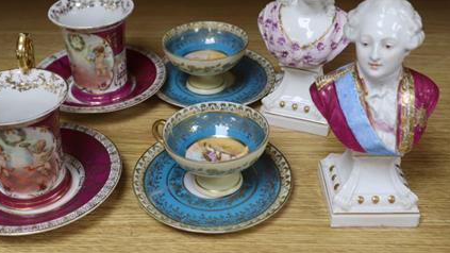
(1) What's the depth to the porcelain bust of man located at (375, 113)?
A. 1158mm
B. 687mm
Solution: B. 687mm
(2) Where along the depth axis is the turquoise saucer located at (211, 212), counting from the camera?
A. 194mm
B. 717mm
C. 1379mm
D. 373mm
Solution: B. 717mm
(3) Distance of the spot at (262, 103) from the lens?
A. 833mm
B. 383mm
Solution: A. 833mm
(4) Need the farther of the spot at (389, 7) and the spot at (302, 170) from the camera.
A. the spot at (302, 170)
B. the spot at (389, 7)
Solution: A. the spot at (302, 170)
